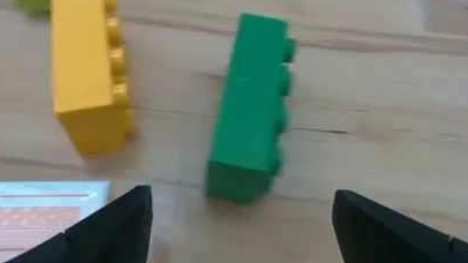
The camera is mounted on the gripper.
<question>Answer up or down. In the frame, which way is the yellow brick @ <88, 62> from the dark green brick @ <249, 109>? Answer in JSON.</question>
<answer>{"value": "up"}</answer>
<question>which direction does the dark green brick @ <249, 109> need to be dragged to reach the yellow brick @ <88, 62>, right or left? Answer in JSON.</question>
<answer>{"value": "left"}</answer>
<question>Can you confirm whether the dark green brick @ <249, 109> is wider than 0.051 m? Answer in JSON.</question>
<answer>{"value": false}</answer>
